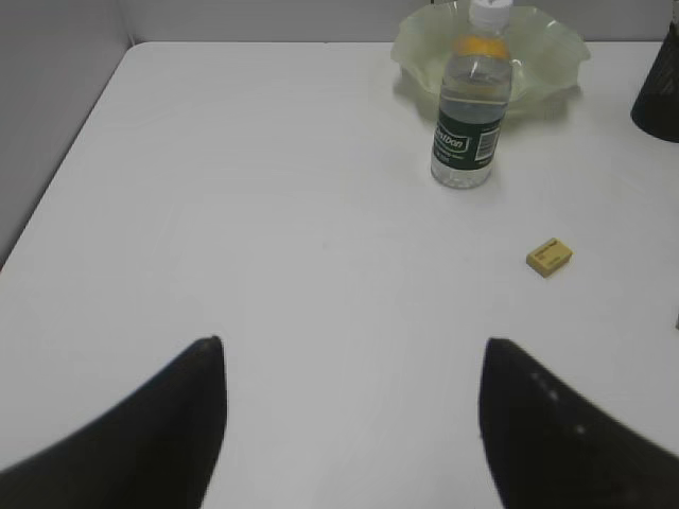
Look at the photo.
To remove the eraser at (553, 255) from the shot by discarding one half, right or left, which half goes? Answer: right
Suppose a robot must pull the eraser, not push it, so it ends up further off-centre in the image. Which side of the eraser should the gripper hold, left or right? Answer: right
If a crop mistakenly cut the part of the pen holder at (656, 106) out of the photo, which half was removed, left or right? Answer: right
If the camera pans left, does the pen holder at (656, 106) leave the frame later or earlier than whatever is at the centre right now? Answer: earlier
